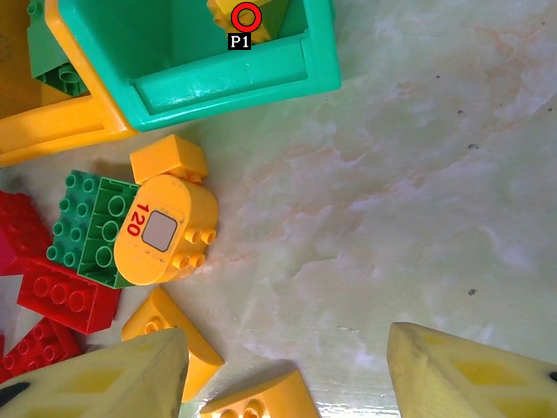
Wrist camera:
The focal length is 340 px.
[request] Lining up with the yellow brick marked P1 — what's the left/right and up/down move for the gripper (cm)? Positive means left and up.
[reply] (+2, +9)
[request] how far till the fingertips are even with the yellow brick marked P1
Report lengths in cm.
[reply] 14
